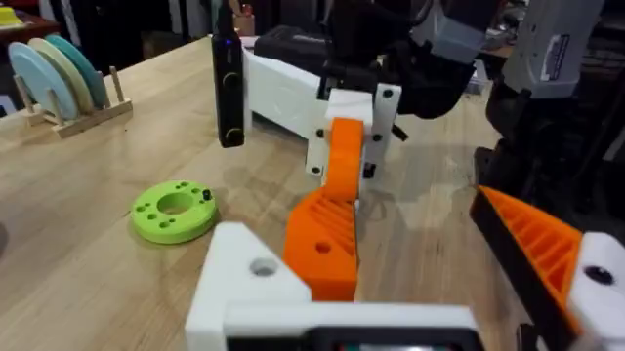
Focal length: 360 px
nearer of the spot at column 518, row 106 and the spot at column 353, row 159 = the spot at column 353, row 159
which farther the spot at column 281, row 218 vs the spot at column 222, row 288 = the spot at column 281, row 218
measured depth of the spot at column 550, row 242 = 16 centimetres
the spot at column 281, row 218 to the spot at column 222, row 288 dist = 29 centimetres
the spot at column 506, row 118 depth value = 39 centimetres
